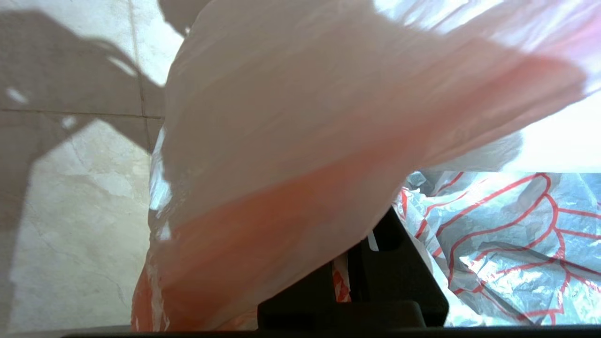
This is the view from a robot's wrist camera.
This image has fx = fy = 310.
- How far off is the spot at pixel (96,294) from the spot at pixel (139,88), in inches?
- about 13.0in
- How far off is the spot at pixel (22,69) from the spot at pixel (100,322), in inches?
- about 15.2in
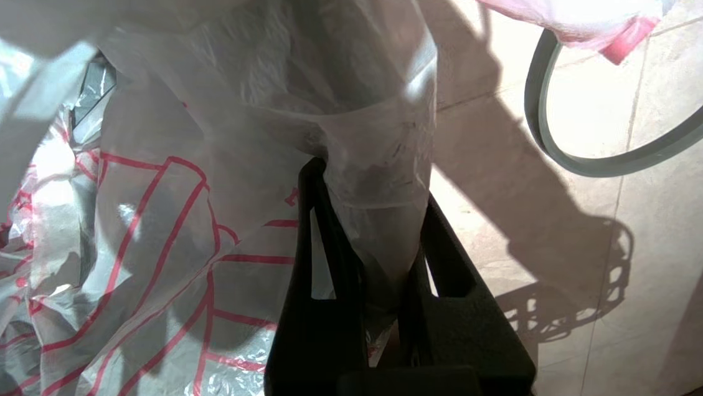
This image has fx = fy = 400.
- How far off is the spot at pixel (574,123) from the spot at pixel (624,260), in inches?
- about 11.7in
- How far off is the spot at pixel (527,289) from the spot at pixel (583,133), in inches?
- about 10.3in
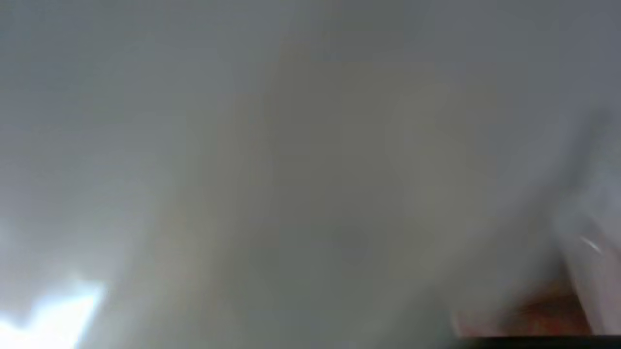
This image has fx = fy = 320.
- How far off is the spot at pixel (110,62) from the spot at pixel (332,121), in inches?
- about 6.3in
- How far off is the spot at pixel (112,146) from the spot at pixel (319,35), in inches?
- about 7.2in
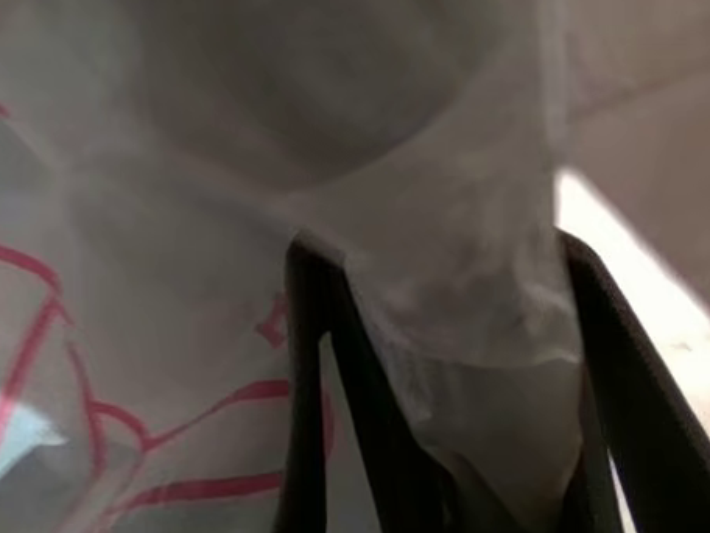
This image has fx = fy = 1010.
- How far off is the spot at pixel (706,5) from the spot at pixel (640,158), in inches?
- about 2.5in
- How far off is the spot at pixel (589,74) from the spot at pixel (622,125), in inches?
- about 1.1in
